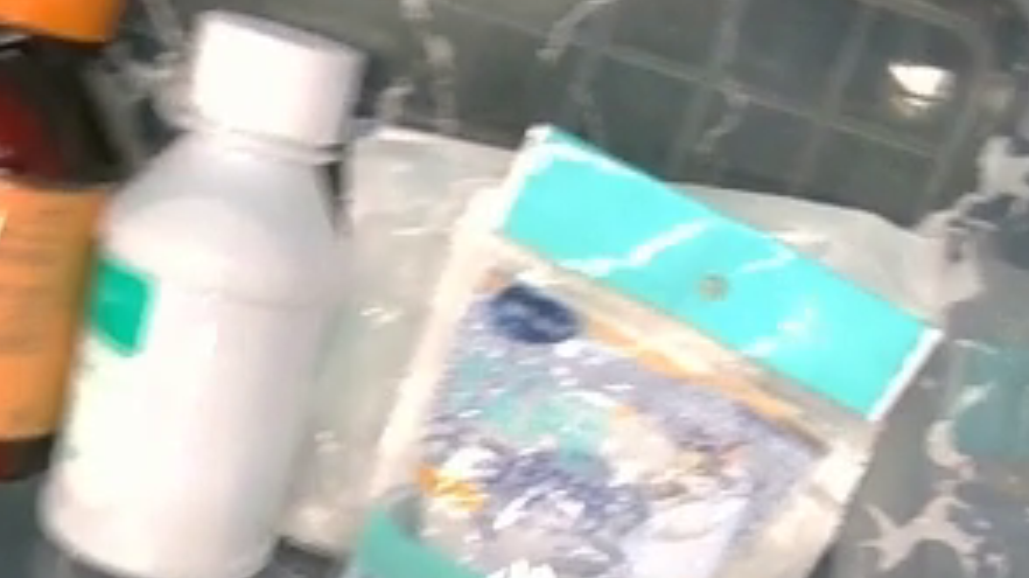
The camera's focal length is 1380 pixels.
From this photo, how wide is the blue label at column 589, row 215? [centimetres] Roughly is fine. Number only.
2

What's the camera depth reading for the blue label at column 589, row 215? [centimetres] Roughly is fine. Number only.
24

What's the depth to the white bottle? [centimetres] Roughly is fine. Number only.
24

